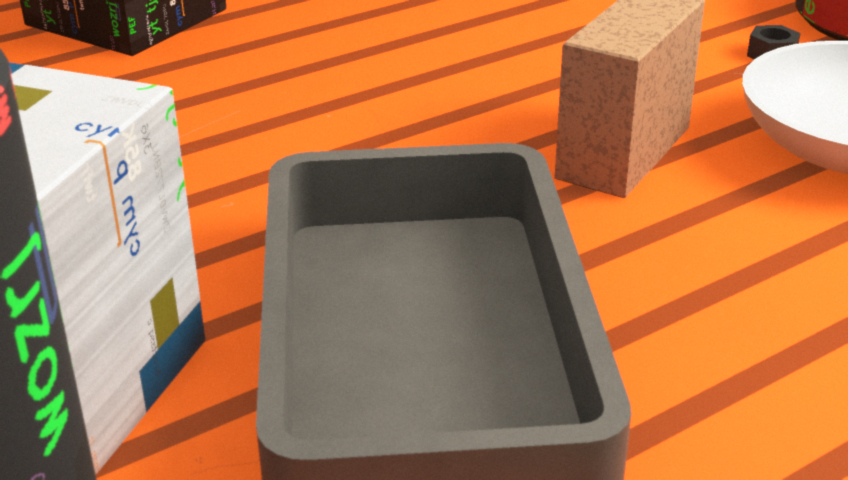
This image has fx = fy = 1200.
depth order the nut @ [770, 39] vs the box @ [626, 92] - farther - the nut
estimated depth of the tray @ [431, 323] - 35.6 centimetres
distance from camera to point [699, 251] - 39.3 centimetres
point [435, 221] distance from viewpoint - 40.4 centimetres
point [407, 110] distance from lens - 48.1 centimetres
